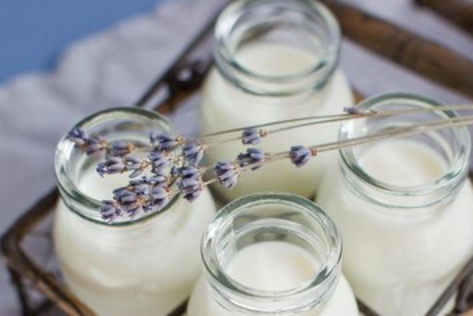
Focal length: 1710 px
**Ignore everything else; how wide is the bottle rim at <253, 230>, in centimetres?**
4.9

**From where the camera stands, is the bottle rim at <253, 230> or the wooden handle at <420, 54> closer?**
bottle rim

